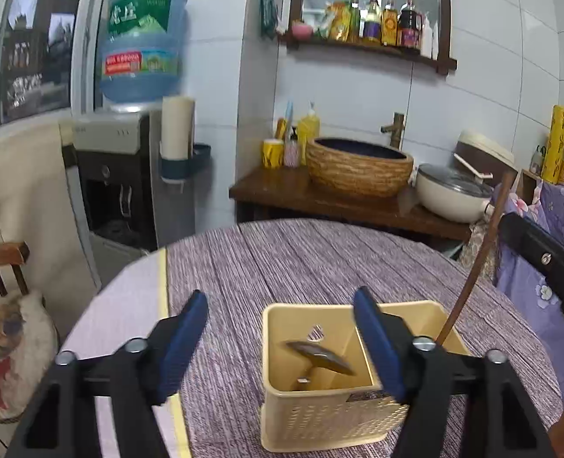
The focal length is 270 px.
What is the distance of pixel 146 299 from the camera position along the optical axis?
35.2cm

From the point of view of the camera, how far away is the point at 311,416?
0.141 meters

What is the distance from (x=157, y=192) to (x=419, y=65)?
3.656 ft

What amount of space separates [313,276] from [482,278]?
391mm

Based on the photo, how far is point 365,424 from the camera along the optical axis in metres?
0.167

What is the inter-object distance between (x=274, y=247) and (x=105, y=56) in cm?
71.6

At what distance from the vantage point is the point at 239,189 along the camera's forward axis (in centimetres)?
82.0

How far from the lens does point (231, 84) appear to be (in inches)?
28.70

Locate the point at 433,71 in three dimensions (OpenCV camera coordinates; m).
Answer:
(0.646, -0.663, 0.855)

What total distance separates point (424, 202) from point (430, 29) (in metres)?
0.722

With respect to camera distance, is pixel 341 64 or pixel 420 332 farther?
pixel 341 64

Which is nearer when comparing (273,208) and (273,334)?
(273,334)

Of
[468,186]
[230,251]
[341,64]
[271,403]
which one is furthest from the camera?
[341,64]

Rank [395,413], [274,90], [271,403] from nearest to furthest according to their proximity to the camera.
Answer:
[271,403], [395,413], [274,90]

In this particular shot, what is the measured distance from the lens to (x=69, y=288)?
0.712 metres

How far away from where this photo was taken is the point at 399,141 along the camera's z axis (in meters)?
0.962

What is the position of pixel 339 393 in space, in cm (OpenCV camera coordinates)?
(3.1, 8.8, 12.2)

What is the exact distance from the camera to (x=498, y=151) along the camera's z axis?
0.752 meters

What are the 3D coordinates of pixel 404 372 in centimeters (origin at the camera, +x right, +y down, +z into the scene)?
(3.5, 4.1, 6.3)

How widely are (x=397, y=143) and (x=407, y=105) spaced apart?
0.186 meters

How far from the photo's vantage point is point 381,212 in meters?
0.736

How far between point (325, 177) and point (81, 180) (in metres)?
0.793
